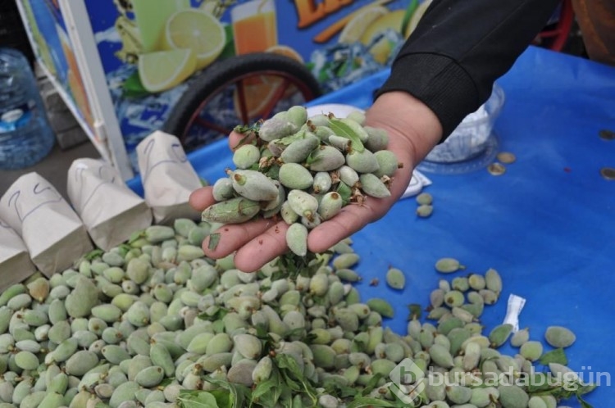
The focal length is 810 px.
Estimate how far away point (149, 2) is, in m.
1.214
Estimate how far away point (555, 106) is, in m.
1.318
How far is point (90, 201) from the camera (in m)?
1.115
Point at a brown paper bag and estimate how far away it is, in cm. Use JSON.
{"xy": [166, 177], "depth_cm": 114.5}
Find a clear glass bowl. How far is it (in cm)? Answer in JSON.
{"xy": [471, 133], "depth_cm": 120.8}
